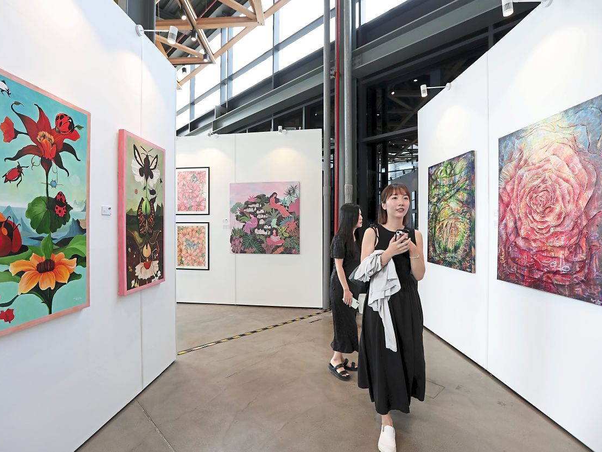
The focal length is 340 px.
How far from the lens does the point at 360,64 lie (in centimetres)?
604

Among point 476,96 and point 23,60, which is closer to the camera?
point 23,60

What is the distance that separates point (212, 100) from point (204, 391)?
871 cm

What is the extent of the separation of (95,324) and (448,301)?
3.81m

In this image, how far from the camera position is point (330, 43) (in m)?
6.47

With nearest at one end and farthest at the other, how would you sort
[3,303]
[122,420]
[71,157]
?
[3,303]
[71,157]
[122,420]

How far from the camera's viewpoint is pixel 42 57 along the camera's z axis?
196cm

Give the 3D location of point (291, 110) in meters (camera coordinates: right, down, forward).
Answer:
(-0.23, -2.63, 7.64)

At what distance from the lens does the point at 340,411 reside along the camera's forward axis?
108 inches

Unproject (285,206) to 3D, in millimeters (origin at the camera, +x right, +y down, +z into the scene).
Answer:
(-292, -371, 6232)

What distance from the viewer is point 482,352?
3512 millimetres

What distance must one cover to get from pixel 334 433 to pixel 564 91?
3003 mm

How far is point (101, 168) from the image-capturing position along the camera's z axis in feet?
8.15

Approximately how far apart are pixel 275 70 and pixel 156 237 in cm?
585

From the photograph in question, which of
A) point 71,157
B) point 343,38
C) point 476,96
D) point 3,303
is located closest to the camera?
point 3,303

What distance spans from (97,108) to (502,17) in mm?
4822

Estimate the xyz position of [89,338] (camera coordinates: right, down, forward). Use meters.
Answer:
(-1.50, 0.80, 2.34)

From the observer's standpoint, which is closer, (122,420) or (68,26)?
(68,26)

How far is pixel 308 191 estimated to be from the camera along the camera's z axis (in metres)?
6.23

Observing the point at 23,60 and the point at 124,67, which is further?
the point at 124,67

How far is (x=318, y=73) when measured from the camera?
6.63 meters

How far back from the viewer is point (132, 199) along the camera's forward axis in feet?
9.25

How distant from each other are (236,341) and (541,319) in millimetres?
3336
